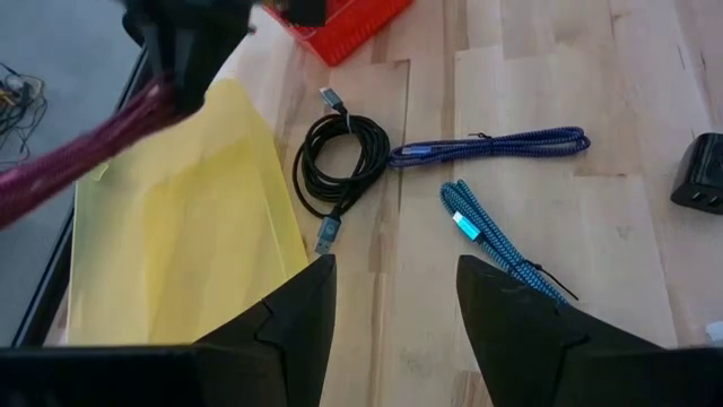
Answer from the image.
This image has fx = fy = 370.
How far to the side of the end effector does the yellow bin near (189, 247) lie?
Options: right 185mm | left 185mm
left 185mm
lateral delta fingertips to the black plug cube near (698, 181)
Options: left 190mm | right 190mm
right 190mm
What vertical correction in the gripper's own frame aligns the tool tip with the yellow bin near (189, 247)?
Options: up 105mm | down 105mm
down 105mm
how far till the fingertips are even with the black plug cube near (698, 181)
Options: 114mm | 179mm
114mm
